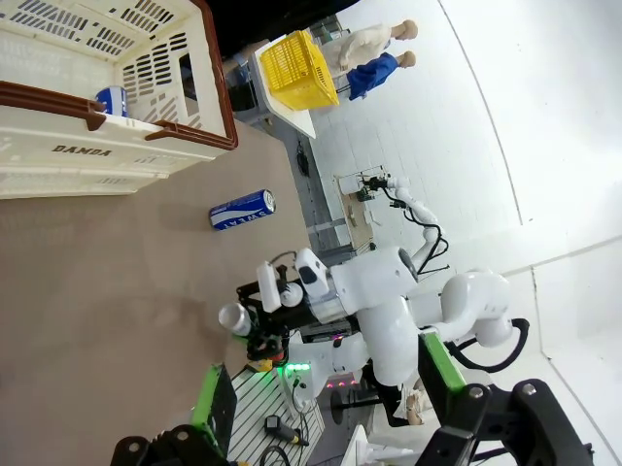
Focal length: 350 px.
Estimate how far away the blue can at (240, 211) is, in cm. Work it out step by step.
True size ≈ 13.8 cm
Edges: (211, 222), (273, 199)
Size in the image = √((273 - 211)² + (222 - 199)²) = 66 px
Distance = focal length × true size / size in the image = 350 × 13.8 / 66 = 73.2 cm
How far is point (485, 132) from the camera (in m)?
3.763
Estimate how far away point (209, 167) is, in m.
0.769
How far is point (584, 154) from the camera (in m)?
3.340
